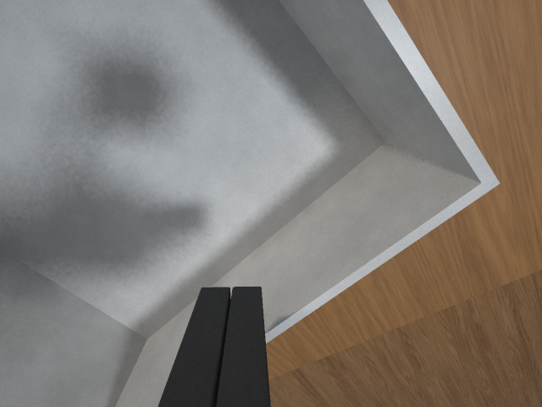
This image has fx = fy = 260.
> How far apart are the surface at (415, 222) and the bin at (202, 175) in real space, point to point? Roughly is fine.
12 cm.
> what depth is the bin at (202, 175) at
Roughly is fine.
16 cm.
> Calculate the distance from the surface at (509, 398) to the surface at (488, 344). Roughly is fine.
55 cm.
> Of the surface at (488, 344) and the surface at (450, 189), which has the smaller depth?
The surface at (450, 189).
